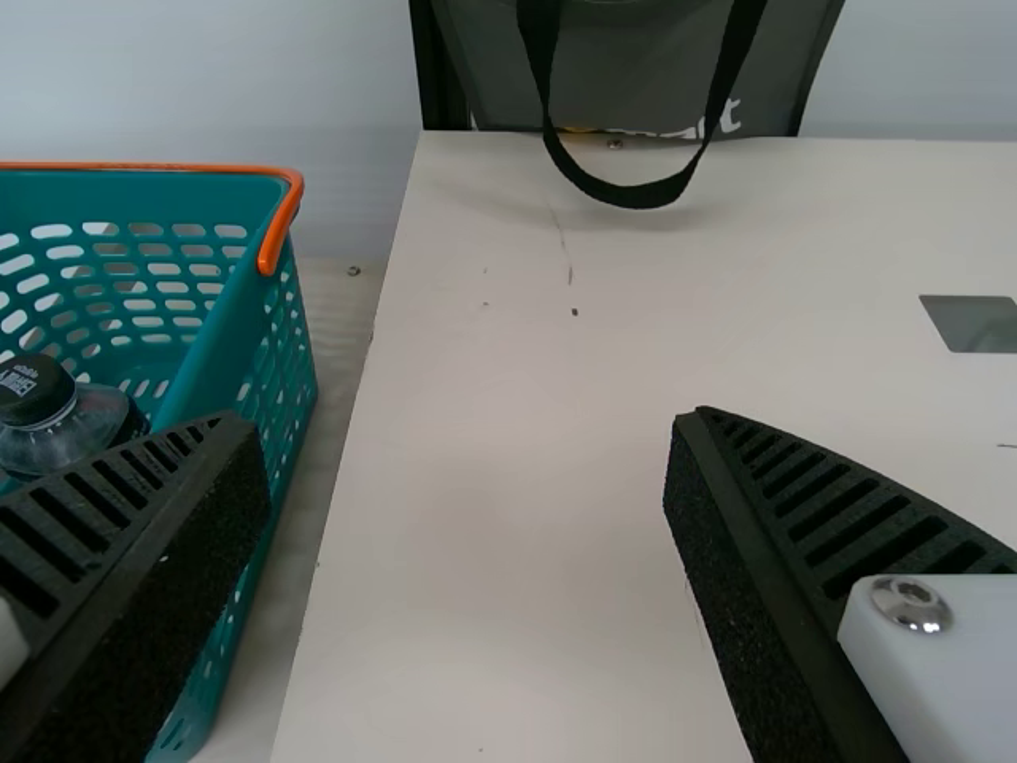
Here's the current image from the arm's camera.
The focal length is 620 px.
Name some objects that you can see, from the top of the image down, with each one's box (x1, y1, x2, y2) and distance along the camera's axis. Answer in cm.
- dark gray tote bag: [432, 0, 842, 208], 41.8 cm
- teal plastic basket: [0, 165, 316, 763], 50.7 cm
- clear plastic bottle: [0, 354, 149, 482], 33.9 cm

